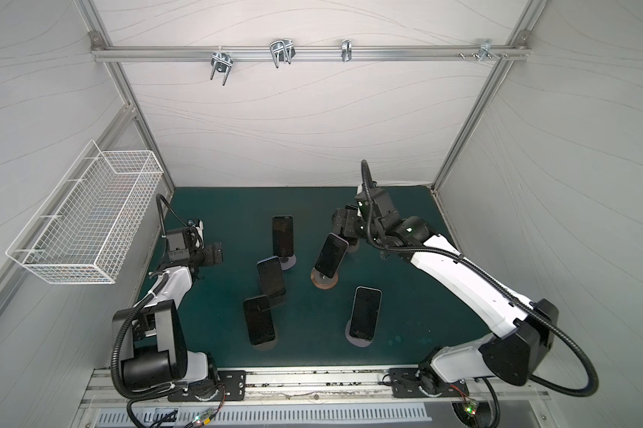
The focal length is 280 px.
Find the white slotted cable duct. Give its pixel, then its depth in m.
(165, 419), 0.723 m
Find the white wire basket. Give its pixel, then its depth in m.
(88, 226), 0.704 m
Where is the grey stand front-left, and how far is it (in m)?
(264, 347), 0.807 m
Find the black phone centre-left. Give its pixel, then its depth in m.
(270, 273), 0.822 m
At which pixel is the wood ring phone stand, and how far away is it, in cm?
(321, 281), 95.0 cm
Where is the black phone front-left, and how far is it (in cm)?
(257, 311), 75.0 cm
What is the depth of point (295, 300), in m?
0.909
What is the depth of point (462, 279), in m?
0.468
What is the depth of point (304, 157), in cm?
116.6
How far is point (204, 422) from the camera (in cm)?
68.8
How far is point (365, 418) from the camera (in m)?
0.711
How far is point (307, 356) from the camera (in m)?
0.808
